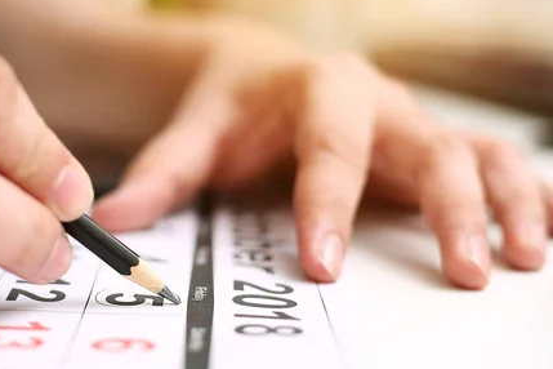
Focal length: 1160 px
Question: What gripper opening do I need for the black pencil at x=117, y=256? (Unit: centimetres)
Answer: 0.6 centimetres

